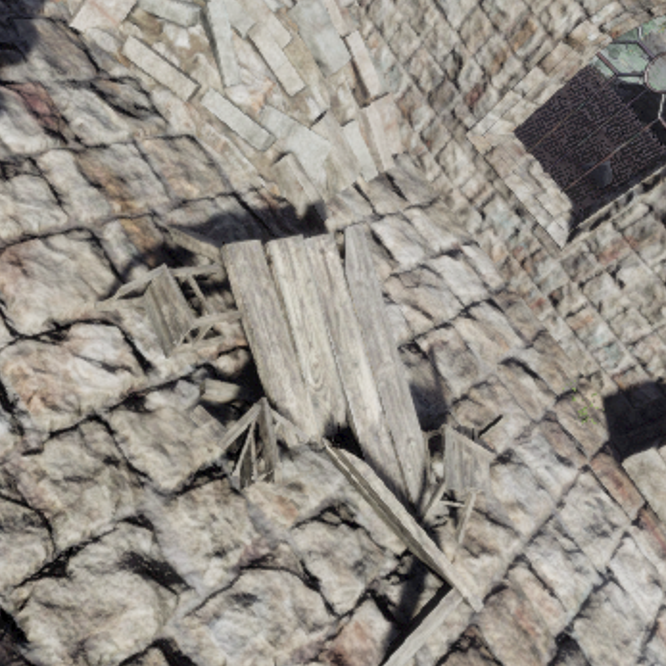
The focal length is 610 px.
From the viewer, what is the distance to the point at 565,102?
55.5 feet

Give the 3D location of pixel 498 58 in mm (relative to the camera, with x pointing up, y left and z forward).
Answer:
(3537, -2077, 8566)

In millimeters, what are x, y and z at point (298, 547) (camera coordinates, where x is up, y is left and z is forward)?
(-1832, 311, 5102)

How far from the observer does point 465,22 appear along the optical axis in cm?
865

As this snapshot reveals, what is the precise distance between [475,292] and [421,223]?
1.22 m

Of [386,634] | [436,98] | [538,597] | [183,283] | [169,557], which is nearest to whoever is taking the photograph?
[169,557]

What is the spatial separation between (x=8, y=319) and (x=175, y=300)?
4.38 ft

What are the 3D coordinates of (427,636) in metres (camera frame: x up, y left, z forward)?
(-2.55, -0.76, 5.12)

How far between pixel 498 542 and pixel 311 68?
609cm

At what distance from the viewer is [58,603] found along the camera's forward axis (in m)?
3.82

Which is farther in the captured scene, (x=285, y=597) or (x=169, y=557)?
(x=285, y=597)

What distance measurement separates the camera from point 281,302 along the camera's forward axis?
5.46 m

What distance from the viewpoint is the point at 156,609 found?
4.17 meters

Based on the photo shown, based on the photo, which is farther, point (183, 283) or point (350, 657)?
point (183, 283)

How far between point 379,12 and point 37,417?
771 cm

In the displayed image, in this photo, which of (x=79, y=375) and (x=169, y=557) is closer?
(x=169, y=557)

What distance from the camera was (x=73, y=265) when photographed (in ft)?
17.2

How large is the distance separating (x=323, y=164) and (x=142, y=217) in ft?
9.08

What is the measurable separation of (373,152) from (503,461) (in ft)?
14.9

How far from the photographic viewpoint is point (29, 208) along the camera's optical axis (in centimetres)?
525

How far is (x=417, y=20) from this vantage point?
9.00 metres

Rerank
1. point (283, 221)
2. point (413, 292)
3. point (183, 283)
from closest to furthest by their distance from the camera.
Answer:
point (183, 283) < point (283, 221) < point (413, 292)

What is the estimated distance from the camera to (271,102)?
24.6 ft
